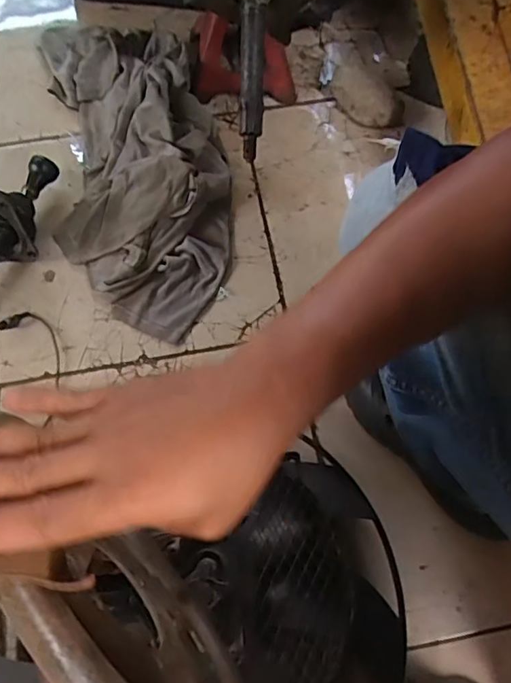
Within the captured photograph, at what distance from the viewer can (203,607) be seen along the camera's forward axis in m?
0.50

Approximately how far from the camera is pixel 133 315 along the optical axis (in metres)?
0.76

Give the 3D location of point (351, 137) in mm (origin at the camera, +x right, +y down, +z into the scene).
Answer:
(154, -326, 864)

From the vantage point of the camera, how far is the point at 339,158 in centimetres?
85.4

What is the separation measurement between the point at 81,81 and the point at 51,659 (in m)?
0.85

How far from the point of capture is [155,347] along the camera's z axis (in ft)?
2.45

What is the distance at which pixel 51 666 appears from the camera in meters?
0.23

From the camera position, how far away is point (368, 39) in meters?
0.91

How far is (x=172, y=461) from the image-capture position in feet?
0.83

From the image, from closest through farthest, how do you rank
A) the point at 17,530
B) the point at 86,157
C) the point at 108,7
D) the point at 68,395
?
the point at 17,530 → the point at 68,395 → the point at 86,157 → the point at 108,7

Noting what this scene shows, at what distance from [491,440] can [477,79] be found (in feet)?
1.63

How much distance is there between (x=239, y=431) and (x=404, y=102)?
0.75 metres

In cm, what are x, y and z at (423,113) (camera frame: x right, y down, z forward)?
(27.0, -36.6, 86.6)

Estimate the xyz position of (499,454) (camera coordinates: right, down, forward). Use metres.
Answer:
(0.174, 0.081, 0.384)

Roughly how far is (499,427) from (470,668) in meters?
0.39

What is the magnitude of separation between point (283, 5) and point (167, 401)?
1.798 ft

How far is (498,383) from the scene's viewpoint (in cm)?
36.7

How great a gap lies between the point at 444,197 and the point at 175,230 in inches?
21.58

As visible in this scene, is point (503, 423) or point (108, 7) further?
point (108, 7)

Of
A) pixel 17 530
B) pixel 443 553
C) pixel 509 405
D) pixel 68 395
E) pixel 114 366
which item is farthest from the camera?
pixel 114 366

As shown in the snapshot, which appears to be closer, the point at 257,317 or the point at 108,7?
the point at 257,317

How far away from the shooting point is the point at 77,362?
736 mm

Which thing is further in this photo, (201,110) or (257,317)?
(201,110)
